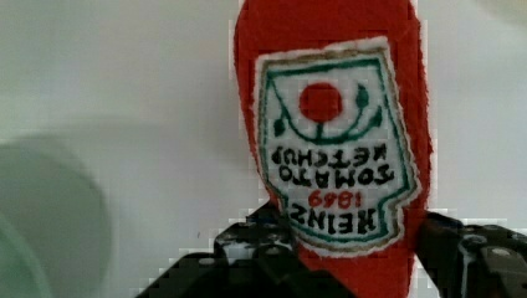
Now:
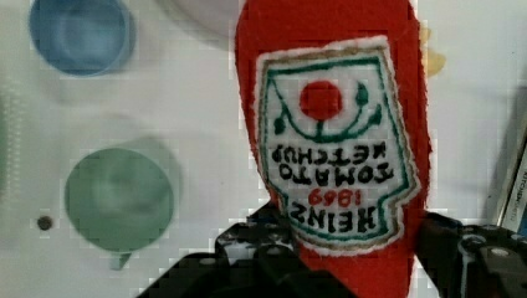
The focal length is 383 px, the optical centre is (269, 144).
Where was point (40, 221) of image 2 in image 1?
out of view
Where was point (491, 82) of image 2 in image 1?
out of view
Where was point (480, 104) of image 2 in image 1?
out of view
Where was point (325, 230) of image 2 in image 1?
moved
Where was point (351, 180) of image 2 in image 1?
moved
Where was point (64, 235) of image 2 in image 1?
out of view
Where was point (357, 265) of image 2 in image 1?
moved
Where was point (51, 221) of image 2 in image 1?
out of view
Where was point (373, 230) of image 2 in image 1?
moved
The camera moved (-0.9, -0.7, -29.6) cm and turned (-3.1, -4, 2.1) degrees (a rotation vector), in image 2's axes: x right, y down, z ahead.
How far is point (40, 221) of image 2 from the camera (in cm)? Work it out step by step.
Same point in image 1: out of view, so can't triangulate
Depth by eye ~ 49.7 cm
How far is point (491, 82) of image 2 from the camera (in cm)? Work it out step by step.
Same point in image 1: out of view, so can't triangulate
Depth by eye ~ 48.3 cm
